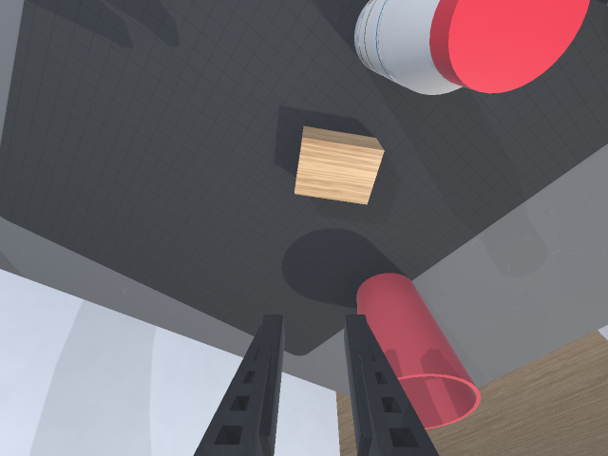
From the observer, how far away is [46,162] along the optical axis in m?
0.224

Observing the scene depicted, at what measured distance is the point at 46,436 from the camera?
0.376 m

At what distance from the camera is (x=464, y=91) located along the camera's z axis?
0.188 metres

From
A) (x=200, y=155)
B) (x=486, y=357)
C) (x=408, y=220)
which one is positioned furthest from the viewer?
(x=486, y=357)

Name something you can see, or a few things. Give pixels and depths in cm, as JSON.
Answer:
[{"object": "block", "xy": [337, 165], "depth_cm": 18.9}, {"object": "cup", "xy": [417, 351], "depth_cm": 19.9}, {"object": "bottle", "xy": [465, 41], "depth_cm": 6.7}]

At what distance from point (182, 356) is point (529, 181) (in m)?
0.601

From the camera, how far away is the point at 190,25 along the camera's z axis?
17.1 cm

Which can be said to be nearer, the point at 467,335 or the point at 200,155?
the point at 200,155

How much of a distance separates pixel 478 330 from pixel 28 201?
0.481 m

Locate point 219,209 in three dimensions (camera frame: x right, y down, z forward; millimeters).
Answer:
(-74, -16, 244)

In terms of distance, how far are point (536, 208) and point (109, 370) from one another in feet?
2.052

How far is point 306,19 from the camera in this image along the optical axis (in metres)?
0.168

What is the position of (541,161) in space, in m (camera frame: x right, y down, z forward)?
(0.182, -0.051, 0.213)

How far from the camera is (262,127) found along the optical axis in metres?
0.204

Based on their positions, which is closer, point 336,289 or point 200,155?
point 200,155

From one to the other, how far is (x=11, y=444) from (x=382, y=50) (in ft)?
1.922

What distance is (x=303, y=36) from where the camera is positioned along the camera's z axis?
0.173 m

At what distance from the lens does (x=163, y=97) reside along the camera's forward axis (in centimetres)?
19.5
